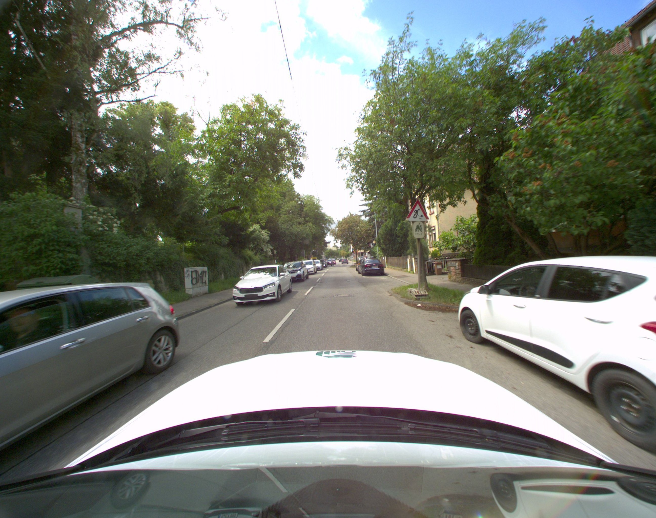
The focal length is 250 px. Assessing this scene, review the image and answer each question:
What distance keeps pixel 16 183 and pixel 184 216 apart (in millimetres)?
6358

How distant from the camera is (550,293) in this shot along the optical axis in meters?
2.88

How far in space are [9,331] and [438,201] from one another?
12.3 metres

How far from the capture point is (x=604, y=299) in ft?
7.43

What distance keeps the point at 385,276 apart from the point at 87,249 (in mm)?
17089

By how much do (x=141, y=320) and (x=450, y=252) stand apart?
71.3 ft

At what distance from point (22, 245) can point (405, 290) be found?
1191cm

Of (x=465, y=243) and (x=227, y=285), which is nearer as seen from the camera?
(x=227, y=285)

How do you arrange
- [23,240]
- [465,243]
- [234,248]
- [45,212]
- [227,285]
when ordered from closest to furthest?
[23,240]
[45,212]
[227,285]
[465,243]
[234,248]

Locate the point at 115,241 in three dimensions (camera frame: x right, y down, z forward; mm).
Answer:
(-8145, -586, 9195)

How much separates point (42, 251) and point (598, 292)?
12126 millimetres

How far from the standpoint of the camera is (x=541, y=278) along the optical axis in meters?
2.98

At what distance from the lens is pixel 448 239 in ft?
59.1

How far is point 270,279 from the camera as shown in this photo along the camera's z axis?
31.4ft

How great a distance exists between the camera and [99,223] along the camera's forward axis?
30.7 ft

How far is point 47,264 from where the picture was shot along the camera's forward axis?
332 inches

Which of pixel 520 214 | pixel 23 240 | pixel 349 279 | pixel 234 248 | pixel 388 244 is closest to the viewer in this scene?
pixel 520 214

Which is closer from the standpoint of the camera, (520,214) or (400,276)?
(520,214)

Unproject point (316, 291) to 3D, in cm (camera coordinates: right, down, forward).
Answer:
(-75, 159, 1170)

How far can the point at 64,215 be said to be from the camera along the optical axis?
801 centimetres

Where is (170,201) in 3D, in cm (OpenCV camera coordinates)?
(-854, -288, 1290)

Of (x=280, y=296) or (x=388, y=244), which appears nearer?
(x=280, y=296)

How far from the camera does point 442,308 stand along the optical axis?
6.97 meters
